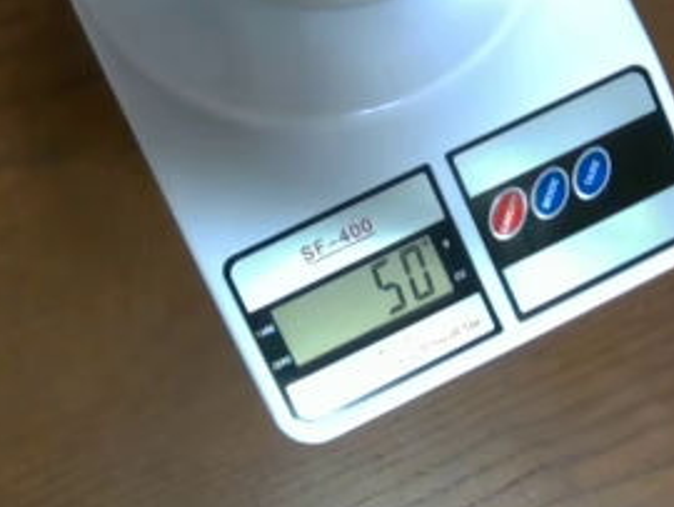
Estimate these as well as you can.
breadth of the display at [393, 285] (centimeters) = 1.8
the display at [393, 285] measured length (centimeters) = 5.1
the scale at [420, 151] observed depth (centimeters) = 23.9
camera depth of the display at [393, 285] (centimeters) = 24.0
